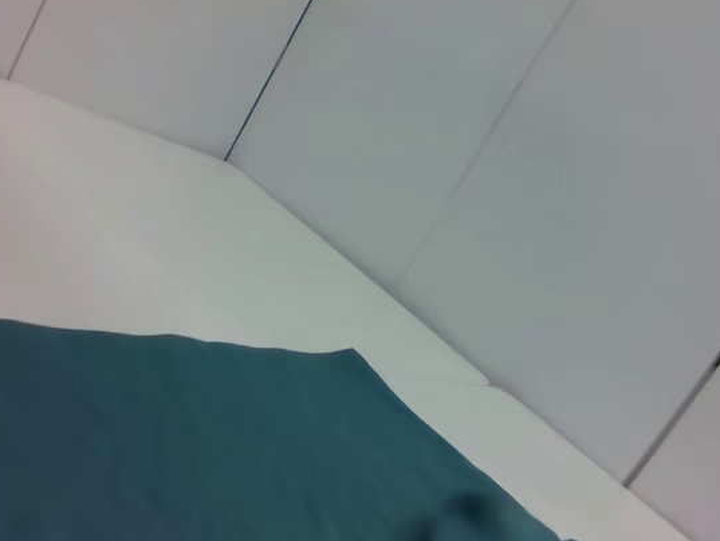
I'm trying to figure out if the spot at (7, 253) or the spot at (410, 218) is closer to the camera. Which?
A) the spot at (410, 218)
B) the spot at (7, 253)

B

Need the farther of the spot at (534, 214) and the spot at (248, 130) from the camera.
A) the spot at (248, 130)
B) the spot at (534, 214)

A

In this picture, how far from the camera is the spot at (441, 192)?
A) 108.7 centimeters
B) 59.9 centimeters

A

Report the depth value at the spot at (464, 172).
A) 34.3 centimeters
B) 107.1 centimeters
C) 60.6 centimeters
D) 19.5 centimeters

B

